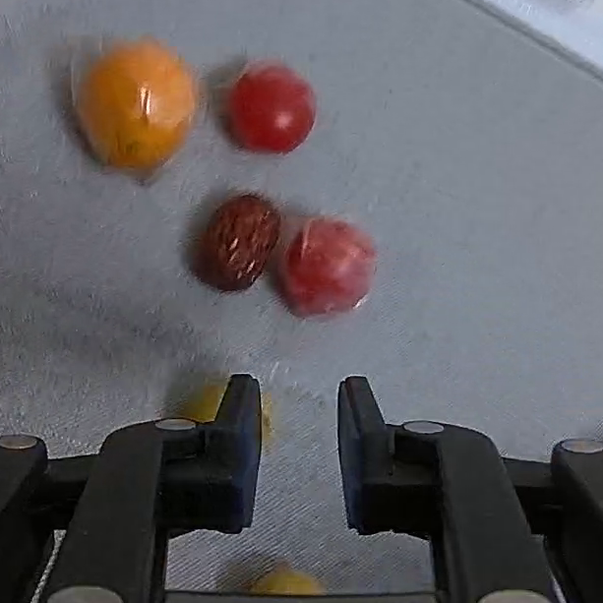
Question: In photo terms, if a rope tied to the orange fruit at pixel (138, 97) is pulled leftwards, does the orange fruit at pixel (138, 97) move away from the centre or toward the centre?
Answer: away from the centre

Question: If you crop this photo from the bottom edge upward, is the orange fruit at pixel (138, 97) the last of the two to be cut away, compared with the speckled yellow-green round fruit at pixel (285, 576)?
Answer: yes

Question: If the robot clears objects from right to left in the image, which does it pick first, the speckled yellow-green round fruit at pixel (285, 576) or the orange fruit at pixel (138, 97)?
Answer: the speckled yellow-green round fruit

